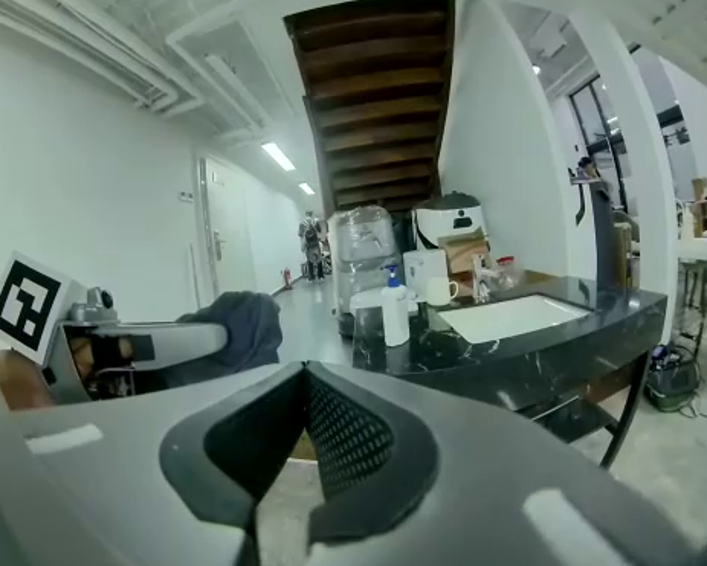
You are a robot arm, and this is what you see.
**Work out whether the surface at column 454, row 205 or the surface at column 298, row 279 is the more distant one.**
The surface at column 298, row 279.

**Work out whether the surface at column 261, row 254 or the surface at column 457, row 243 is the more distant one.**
The surface at column 261, row 254.

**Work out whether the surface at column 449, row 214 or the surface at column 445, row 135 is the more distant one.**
The surface at column 445, row 135.

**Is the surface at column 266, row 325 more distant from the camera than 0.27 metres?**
No.

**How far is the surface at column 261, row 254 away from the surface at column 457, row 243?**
2.77 metres.

